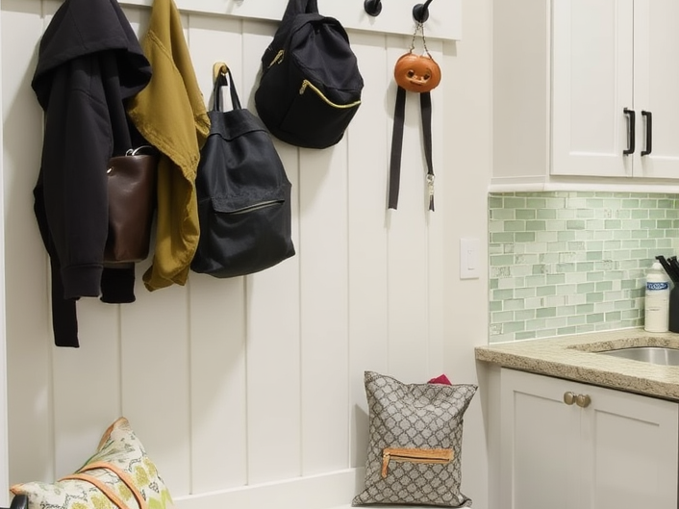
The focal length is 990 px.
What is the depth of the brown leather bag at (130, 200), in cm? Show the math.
Opposite edges: (132, 148), (128, 267)
Real size ≈ 24.9 cm
Apparent size = √((132 - 128)² + (267 - 148)²) = 119 px
Depth = focal length · real size / apparent size = 990 · 24.9 / 119 = 207.2 cm
